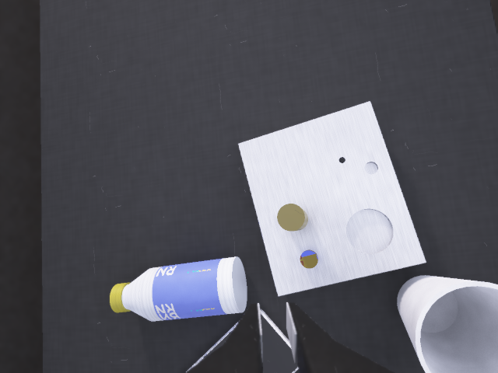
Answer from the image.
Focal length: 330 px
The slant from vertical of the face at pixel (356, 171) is 90°.
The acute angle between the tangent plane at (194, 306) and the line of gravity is 61°.
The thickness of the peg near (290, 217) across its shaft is 0.02 m.
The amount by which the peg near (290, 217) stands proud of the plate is 0.06 m.
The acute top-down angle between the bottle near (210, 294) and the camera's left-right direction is 8°.
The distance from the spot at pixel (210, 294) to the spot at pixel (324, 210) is 0.13 m.
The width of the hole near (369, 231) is 0.04 m.
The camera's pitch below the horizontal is 75°.
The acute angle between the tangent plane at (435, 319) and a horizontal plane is 0°.
